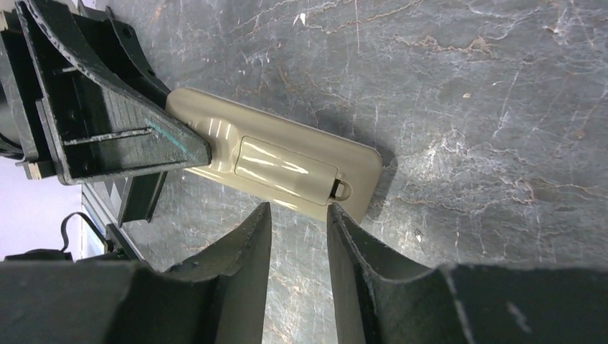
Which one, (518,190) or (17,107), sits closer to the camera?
(518,190)

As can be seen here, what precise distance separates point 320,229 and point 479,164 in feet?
0.353

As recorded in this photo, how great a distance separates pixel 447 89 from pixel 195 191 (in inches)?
10.42

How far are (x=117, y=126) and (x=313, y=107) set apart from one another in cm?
11.9

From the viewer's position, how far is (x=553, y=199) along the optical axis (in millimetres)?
125

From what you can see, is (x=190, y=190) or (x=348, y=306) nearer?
(x=348, y=306)

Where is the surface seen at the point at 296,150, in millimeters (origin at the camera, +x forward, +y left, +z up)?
(167, 3, 12)

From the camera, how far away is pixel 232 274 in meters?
0.067

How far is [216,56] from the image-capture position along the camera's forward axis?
0.285 meters

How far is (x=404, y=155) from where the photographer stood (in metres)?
0.167

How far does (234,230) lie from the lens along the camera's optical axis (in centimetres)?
10.7

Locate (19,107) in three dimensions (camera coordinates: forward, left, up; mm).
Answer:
(167, 153, 36)

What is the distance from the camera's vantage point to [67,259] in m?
0.434

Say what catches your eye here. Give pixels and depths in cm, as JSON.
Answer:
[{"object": "remote control", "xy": [287, 153], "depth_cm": 16.7}]

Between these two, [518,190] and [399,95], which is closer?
[518,190]

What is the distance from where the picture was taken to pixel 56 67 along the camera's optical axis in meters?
0.167

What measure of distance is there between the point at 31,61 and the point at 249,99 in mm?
136

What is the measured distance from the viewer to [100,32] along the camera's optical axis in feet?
0.660
